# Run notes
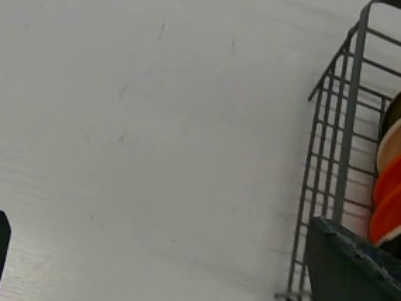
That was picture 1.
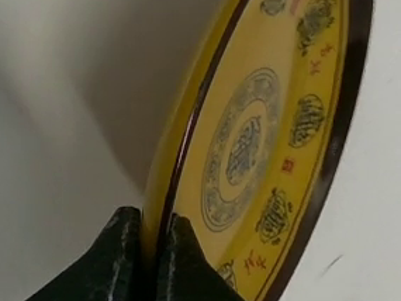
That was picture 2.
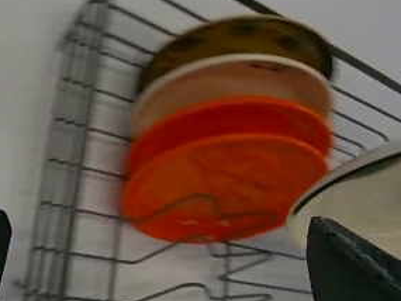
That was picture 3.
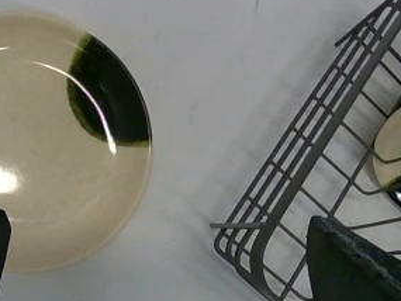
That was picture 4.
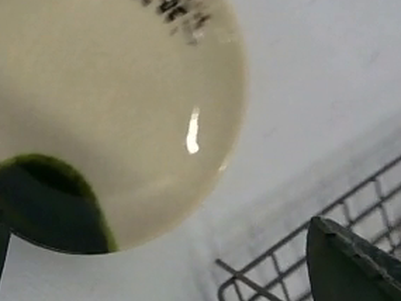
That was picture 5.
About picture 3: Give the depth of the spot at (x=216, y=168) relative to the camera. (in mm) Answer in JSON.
{"result_mm": 370}
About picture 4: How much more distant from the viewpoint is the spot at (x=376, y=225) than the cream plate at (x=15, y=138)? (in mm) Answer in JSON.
{"result_mm": 110}
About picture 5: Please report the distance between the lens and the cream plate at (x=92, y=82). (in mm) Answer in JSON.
{"result_mm": 275}
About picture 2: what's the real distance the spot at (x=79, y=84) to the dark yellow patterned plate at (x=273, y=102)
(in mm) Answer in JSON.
{"result_mm": 71}
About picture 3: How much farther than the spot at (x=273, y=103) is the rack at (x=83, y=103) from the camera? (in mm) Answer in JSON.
{"result_mm": 63}
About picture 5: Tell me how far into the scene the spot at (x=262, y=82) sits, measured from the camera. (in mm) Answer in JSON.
{"result_mm": 335}
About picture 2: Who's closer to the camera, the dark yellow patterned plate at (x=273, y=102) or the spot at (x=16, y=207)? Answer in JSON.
{"result": "spot at (x=16, y=207)"}
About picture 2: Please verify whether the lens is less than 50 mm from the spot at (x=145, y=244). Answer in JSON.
{"result": false}
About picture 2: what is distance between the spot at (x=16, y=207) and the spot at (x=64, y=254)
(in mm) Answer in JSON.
{"result_mm": 26}
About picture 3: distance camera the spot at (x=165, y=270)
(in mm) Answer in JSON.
{"result_mm": 441}
